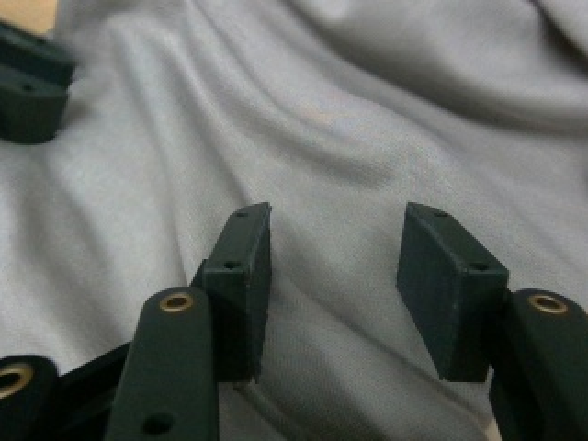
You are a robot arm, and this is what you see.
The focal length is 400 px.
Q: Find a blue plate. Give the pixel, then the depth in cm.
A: Not in the image
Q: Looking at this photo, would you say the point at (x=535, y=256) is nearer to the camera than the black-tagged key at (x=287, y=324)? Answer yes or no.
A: No black-tagged key visible
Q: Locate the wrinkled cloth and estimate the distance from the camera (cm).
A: (x=368, y=120), 12.1 cm
